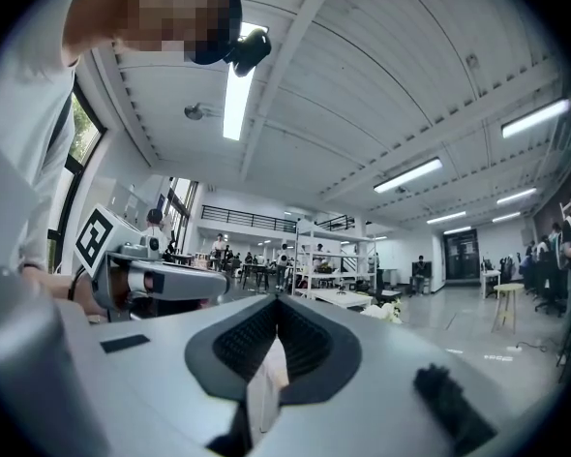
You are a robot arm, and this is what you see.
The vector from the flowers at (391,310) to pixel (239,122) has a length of 1.83 m.
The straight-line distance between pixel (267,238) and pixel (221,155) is 4.18 m.
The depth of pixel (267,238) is 6.09 m.
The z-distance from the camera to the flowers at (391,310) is 0.44 m.
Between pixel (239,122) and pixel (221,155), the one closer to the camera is pixel (239,122).
